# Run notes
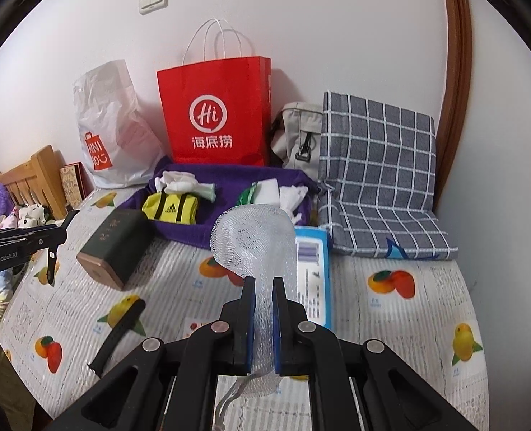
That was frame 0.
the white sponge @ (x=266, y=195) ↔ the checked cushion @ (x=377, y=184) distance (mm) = 221
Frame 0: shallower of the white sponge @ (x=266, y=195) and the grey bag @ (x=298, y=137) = white sponge
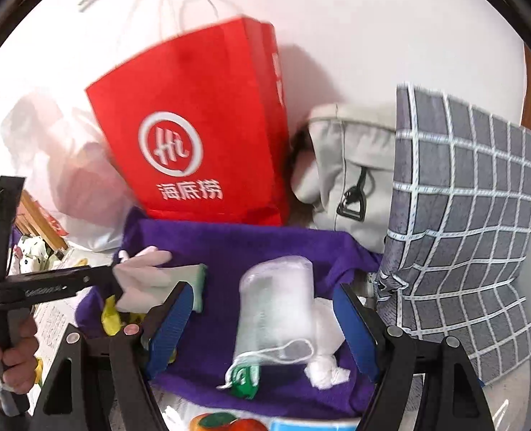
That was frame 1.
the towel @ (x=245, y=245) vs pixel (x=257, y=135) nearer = pixel (x=257, y=135)
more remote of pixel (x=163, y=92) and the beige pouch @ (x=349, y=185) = beige pouch @ (x=349, y=185)
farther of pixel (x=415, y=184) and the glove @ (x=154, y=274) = glove @ (x=154, y=274)
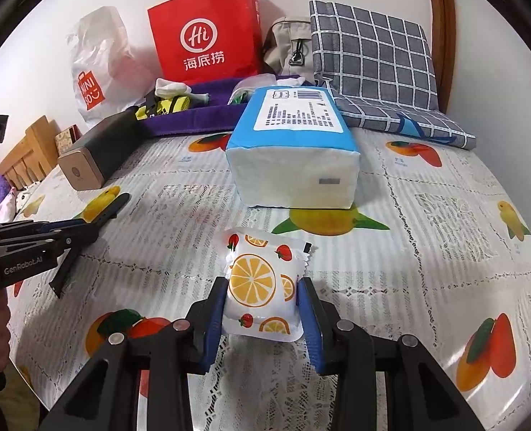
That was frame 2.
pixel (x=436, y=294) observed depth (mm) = 107
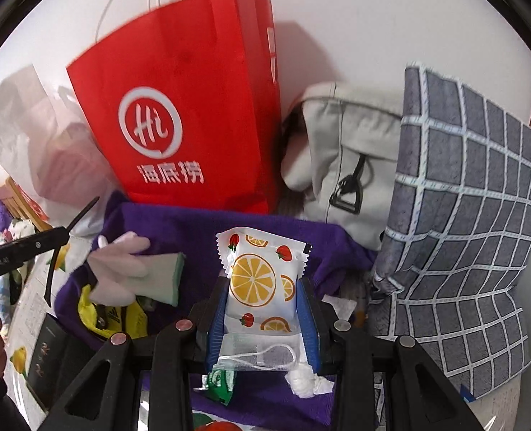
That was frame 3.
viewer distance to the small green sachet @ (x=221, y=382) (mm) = 138
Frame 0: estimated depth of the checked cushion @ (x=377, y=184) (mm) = 395
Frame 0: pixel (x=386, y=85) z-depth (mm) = 428
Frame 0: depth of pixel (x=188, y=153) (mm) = 488
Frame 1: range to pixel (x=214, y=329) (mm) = 220
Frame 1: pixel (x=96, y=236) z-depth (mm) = 302
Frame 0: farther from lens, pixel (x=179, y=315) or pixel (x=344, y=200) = pixel (x=344, y=200)
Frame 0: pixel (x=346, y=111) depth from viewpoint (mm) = 351
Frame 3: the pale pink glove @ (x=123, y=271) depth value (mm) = 190
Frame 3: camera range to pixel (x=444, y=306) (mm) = 169
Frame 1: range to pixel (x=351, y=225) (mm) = 245
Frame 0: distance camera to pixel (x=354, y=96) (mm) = 347
